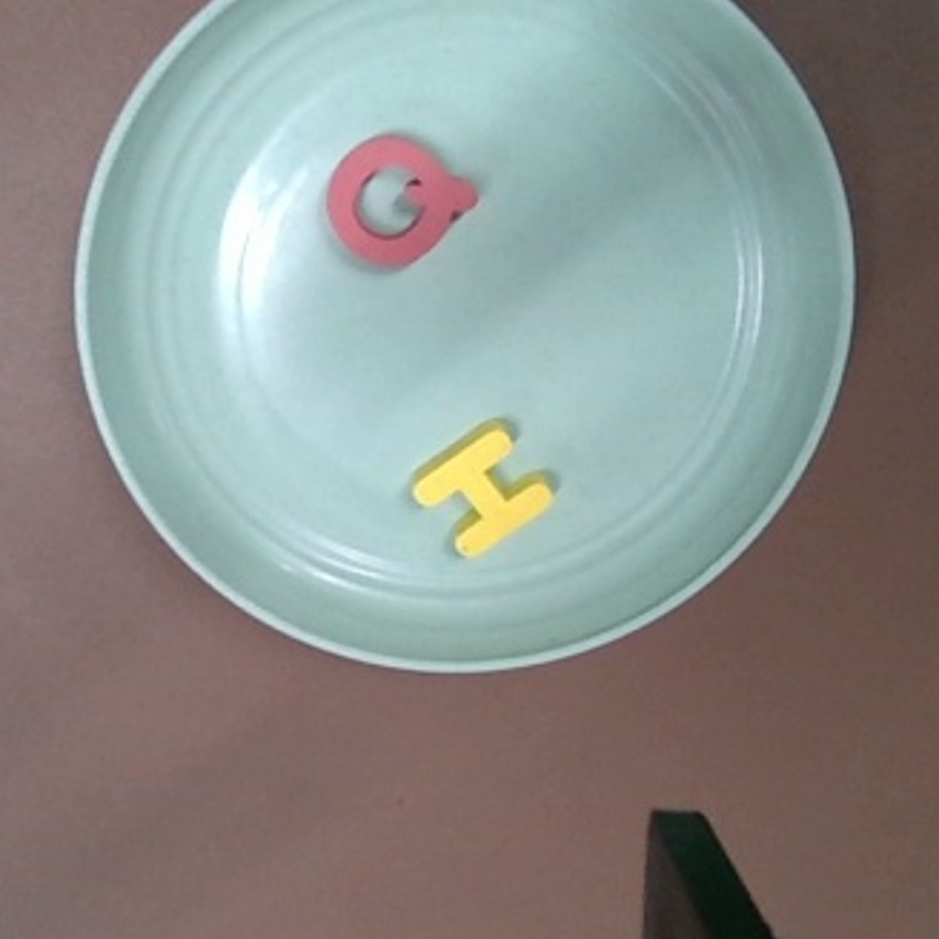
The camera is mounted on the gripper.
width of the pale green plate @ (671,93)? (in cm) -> 19.8
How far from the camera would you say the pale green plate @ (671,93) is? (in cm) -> 28.3
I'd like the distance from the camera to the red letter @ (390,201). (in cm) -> 29.5
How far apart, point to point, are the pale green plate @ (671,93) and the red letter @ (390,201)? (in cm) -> 7.7
